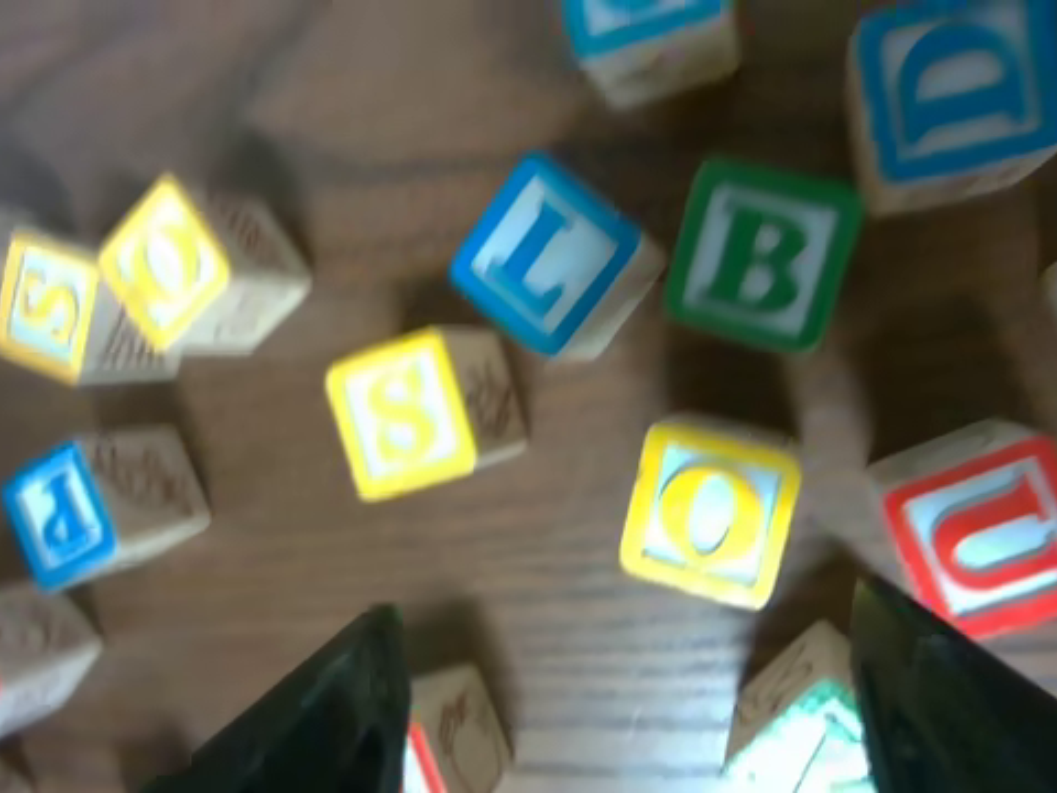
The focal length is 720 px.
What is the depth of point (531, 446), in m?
0.177
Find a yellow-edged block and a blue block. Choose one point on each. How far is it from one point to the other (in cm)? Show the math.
Yellow-edged block: pixel (718, 472), depth ≈ 13.4 cm
Blue block: pixel (64, 529), depth ≈ 17.8 cm
Difference in the image plane ≈ 15.9 cm
Depth difference = 17.8 - 13.4 = 4.4 cm
Straight-line distance = sqrt(difference in the image plane^2 + depth difference^2) = sqrt(15.9^2 + 4.4^2) = 16.5 cm
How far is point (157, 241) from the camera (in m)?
0.166
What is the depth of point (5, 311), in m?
0.179
